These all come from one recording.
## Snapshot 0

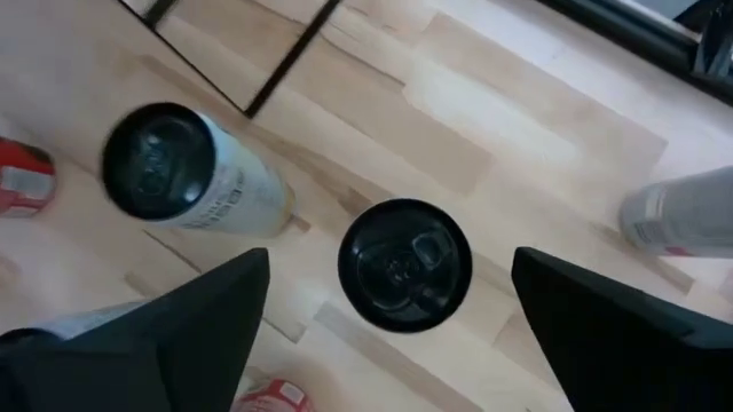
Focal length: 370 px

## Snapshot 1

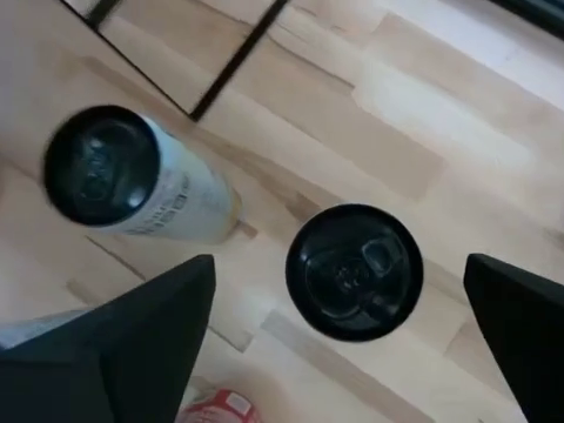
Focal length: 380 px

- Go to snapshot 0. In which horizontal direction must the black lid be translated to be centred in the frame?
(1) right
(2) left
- 1
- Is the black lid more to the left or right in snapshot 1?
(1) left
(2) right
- 1
